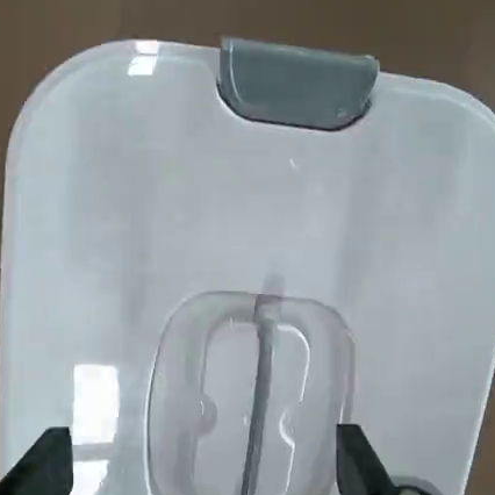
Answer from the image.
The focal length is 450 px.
side offset from the gripper to the recessed handle at column 257, row 413 = right by 0.02 meters
forward reach from the fingertips to the recessed handle at column 257, row 413 = 0.06 meters
